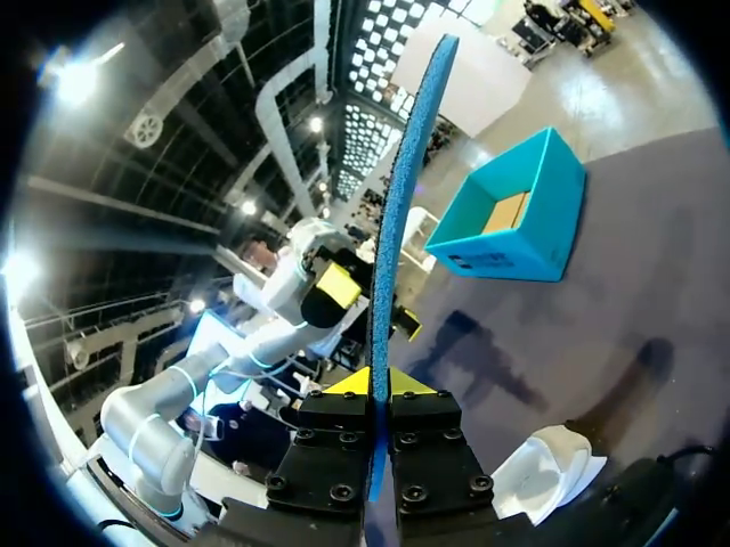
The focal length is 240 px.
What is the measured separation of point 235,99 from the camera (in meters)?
3.24

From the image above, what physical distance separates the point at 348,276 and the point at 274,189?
26.115 feet

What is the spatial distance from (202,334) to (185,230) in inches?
175.04

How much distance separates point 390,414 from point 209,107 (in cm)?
543.8

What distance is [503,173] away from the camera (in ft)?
1.85

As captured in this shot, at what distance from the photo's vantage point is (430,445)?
0.208 ft

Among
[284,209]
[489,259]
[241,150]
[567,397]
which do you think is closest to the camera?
[567,397]

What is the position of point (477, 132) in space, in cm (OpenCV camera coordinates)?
(244.0, -375.3, 492.2)

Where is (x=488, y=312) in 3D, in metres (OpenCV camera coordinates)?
(0.230, 0.070, 0.476)

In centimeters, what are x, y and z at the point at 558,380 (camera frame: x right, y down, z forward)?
(24.4, 13.8, 24.3)

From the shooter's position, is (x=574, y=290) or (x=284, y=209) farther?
(x=284, y=209)

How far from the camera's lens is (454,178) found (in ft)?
14.73

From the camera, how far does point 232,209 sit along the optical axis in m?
5.65

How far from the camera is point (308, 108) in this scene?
5.62 m

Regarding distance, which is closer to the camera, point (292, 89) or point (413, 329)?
point (413, 329)

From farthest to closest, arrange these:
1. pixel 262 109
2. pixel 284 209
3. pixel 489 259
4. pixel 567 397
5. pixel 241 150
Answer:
pixel 284 209 → pixel 241 150 → pixel 262 109 → pixel 489 259 → pixel 567 397

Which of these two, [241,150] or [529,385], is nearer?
[529,385]

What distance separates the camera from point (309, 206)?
25.833 feet

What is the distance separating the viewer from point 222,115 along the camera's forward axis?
326.5 cm

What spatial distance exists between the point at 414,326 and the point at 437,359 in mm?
337

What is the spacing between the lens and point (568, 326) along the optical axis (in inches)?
10.82

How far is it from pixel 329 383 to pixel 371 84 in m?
7.99

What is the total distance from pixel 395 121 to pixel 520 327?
7.88m
